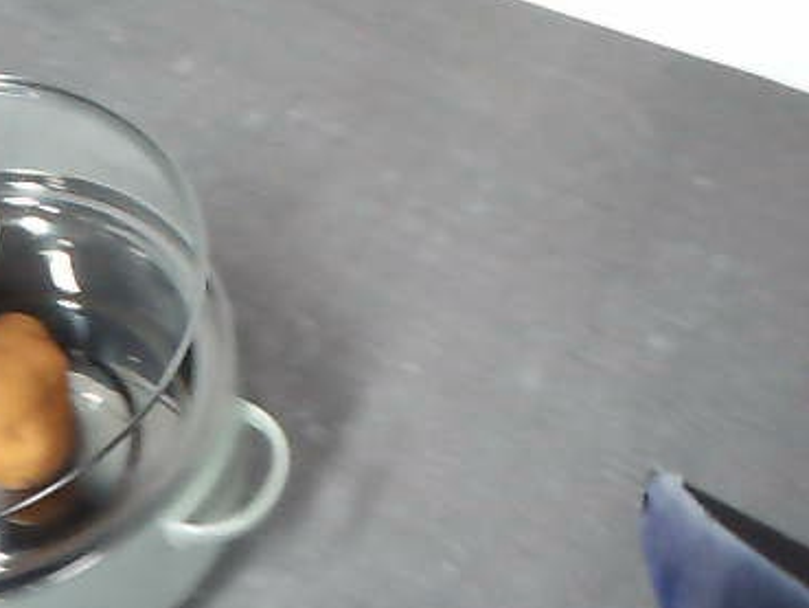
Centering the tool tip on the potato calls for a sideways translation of 5.6 inches left.
